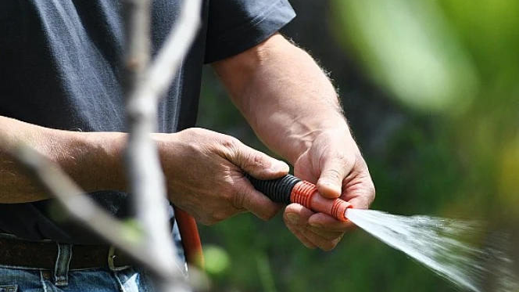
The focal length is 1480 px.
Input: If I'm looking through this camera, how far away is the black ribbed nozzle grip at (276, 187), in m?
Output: 1.889 m
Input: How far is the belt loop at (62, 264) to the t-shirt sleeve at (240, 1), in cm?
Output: 49.9 cm
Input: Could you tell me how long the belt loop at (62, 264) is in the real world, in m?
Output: 0.055 m
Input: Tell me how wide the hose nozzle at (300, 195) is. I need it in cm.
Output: 2.9 cm
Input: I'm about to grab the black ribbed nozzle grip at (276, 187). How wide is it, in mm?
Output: 31 mm
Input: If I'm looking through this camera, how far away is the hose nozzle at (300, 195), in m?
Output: 1.875 m
